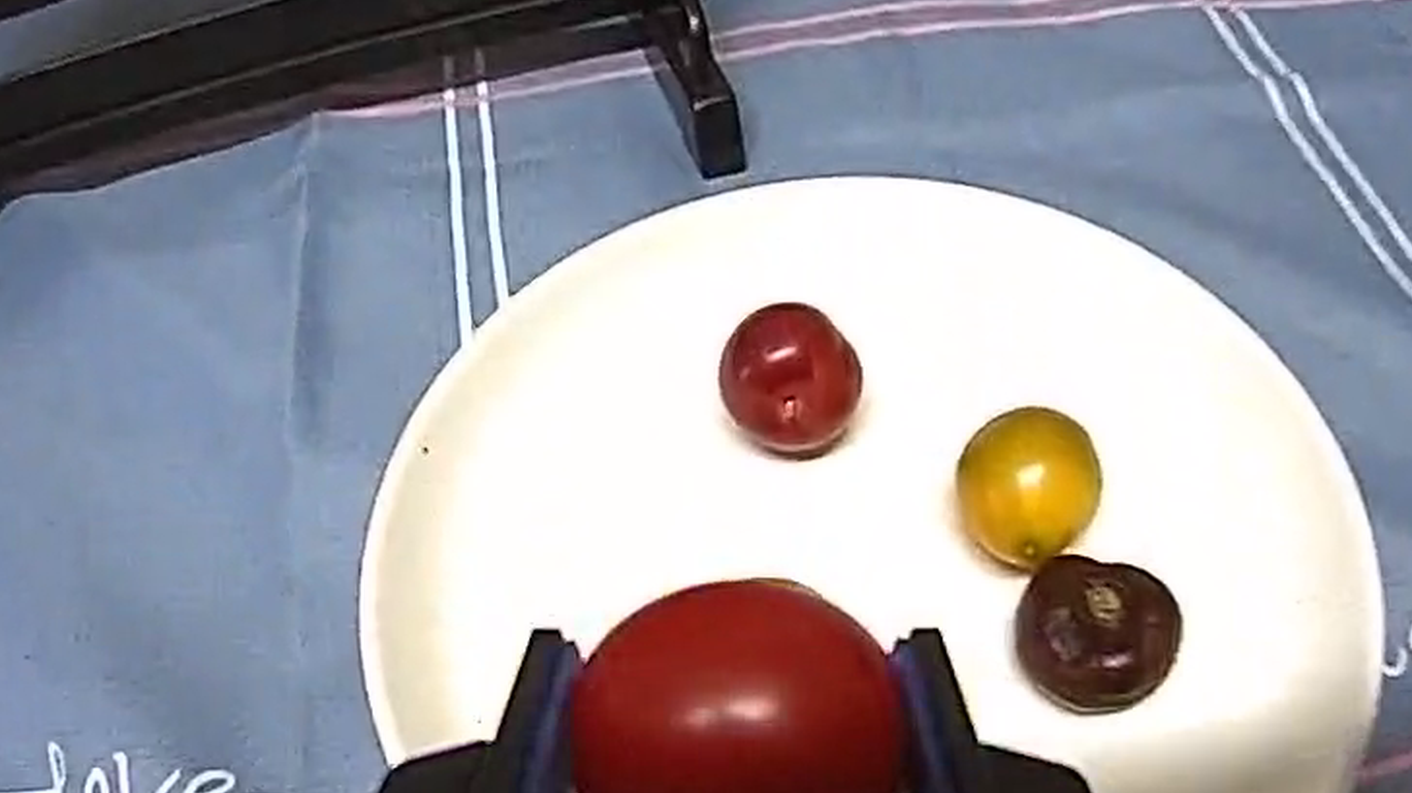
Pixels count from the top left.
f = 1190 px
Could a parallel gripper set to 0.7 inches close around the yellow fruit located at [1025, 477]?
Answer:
No.
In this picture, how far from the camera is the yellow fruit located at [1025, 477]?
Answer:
11.4 inches.
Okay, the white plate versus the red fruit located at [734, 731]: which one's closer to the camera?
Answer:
The red fruit.
